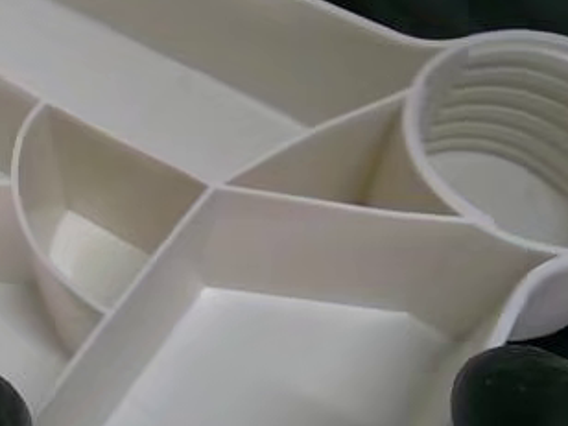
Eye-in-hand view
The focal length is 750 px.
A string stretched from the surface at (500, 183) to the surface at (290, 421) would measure 0.06 meters.
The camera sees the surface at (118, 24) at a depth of 0.18 meters.
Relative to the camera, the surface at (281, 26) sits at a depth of 0.17 meters.
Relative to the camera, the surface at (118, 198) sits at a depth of 0.14 meters.
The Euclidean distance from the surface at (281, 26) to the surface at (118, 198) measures 0.06 meters.
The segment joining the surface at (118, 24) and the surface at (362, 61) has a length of 0.06 meters.
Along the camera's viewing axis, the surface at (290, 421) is 0.13 meters out.
